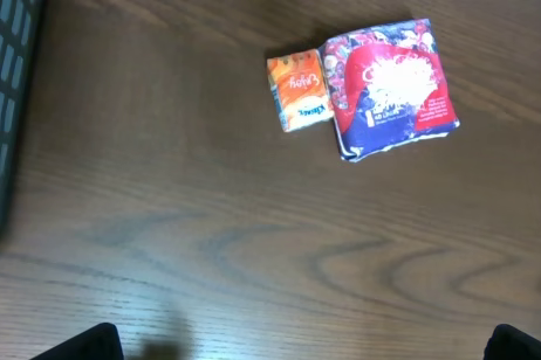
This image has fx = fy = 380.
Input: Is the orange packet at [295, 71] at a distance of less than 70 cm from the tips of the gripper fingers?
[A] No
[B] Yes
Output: [B] Yes
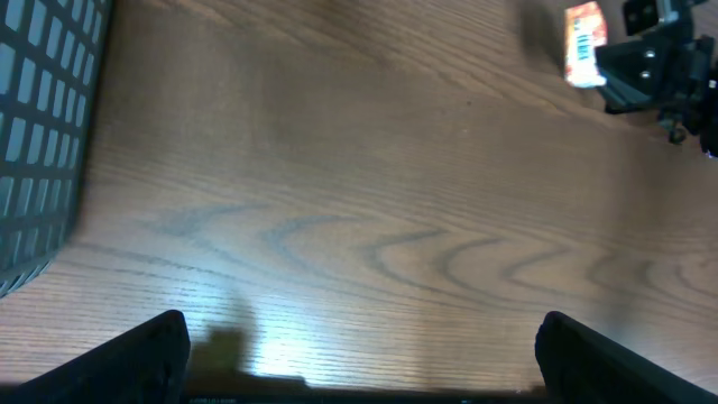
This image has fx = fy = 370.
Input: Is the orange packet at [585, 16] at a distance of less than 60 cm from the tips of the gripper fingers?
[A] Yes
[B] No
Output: [A] Yes
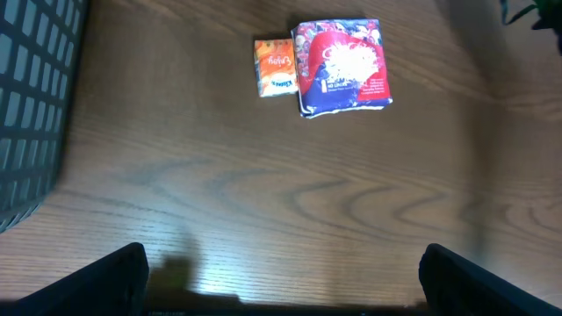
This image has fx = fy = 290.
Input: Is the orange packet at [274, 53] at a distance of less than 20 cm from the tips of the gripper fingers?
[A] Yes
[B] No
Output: [B] No
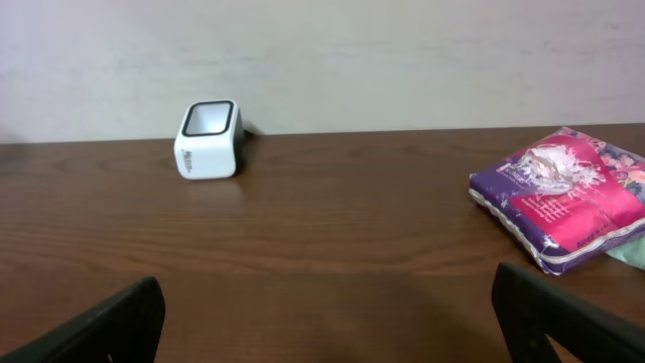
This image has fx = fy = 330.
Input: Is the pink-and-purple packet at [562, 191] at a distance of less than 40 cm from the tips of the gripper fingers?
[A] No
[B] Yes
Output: [B] Yes
